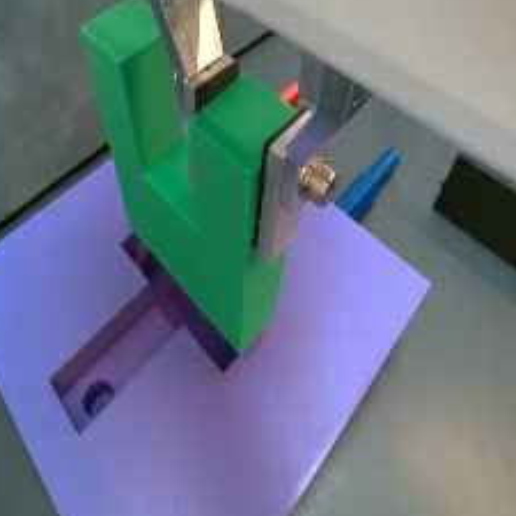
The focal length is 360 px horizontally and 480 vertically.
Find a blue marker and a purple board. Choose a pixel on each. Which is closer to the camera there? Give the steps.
Blue marker: pixel (363, 191), depth ≈ 32.1 cm
Purple board: pixel (193, 464), depth ≈ 18.5 cm
Depths: 18.5 < 32.1
Answer: purple board
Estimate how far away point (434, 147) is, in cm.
38.1
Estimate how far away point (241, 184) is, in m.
0.122
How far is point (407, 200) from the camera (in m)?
0.345
